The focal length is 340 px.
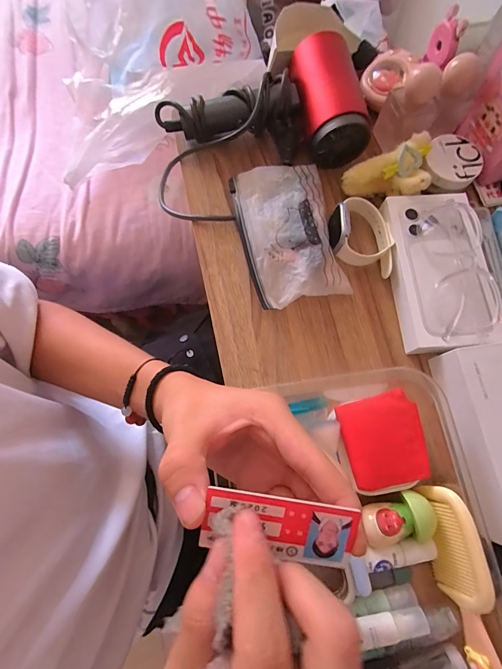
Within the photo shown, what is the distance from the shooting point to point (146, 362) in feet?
0.878

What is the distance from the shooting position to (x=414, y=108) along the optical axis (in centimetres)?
36.6

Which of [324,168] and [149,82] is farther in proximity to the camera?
[149,82]

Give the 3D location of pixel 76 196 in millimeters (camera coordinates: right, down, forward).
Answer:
(-303, -240, 592)

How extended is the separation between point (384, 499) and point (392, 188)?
321mm

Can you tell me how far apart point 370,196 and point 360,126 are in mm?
77

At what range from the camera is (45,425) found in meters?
0.262

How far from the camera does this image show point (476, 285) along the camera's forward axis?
0.328 m

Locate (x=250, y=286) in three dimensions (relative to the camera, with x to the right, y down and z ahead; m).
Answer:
(0.000, -0.051, 0.363)

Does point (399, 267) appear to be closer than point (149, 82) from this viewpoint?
Yes

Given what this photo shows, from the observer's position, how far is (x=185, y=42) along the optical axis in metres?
0.545

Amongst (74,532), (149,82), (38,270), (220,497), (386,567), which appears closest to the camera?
(220,497)

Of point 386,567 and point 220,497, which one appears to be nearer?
point 220,497

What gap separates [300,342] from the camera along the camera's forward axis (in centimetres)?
35.3

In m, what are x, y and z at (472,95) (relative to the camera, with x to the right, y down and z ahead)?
(0.239, -0.257, 0.366)

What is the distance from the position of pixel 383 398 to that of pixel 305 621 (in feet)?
0.675

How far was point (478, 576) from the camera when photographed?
25.4 cm

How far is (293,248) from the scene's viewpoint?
0.354m

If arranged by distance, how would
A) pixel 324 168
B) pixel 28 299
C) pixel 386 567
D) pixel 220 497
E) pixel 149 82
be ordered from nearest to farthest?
pixel 220 497 < pixel 386 567 < pixel 28 299 < pixel 324 168 < pixel 149 82

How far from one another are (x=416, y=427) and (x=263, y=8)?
0.809 meters

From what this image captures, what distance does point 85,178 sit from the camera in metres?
0.562

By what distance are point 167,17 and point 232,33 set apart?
0.527 feet

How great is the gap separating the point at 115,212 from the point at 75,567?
20.94 inches
